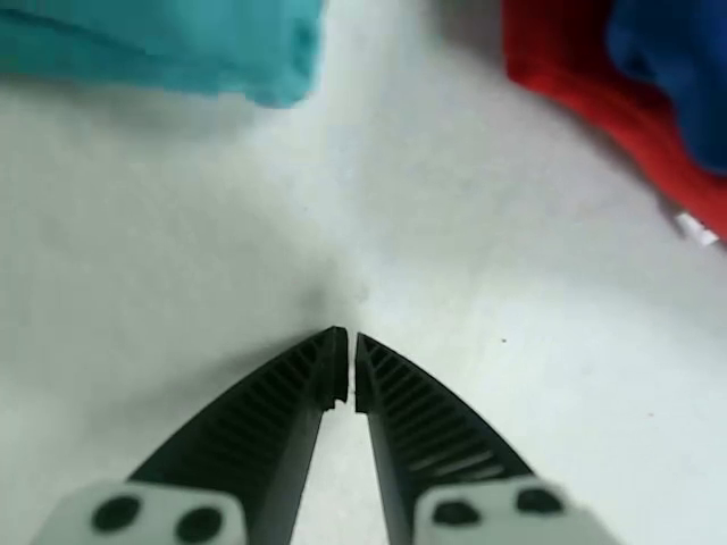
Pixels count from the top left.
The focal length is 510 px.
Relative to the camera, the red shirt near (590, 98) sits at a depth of 10.0 centimetres.
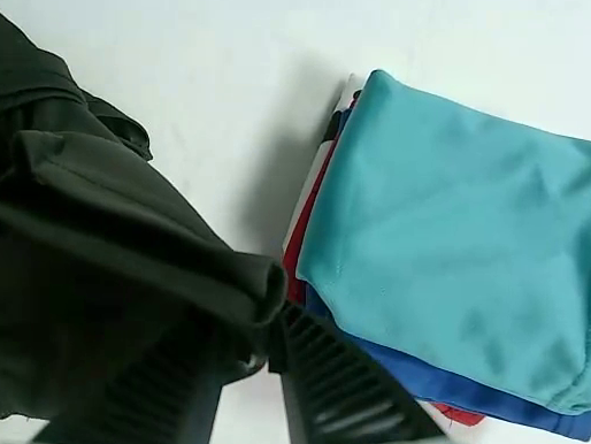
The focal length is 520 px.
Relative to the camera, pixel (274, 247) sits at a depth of 30.0 centimetres.
